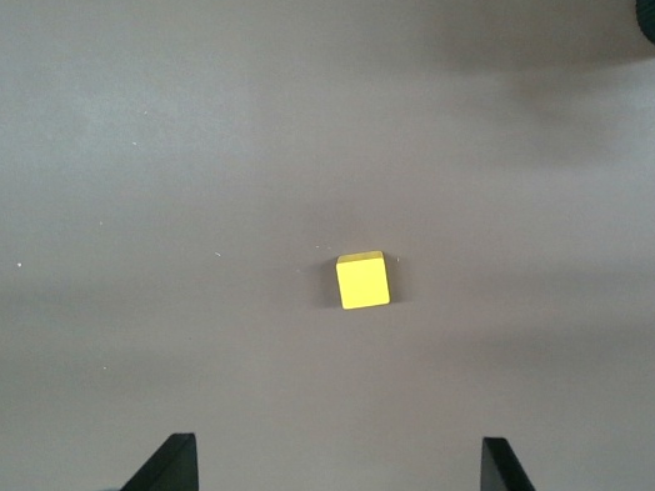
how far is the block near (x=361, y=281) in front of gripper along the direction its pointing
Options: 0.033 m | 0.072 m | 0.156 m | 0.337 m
0.337 m
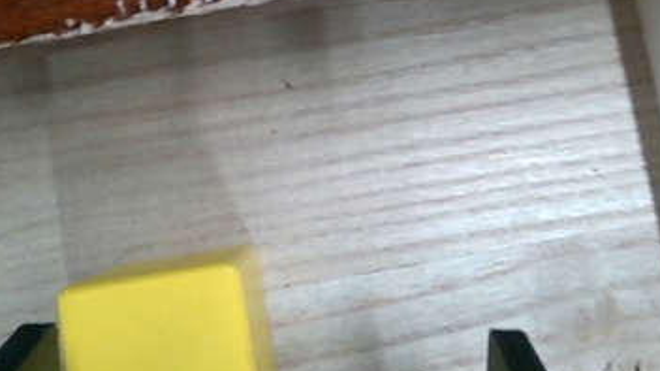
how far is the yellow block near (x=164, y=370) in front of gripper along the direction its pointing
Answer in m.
0.023 m
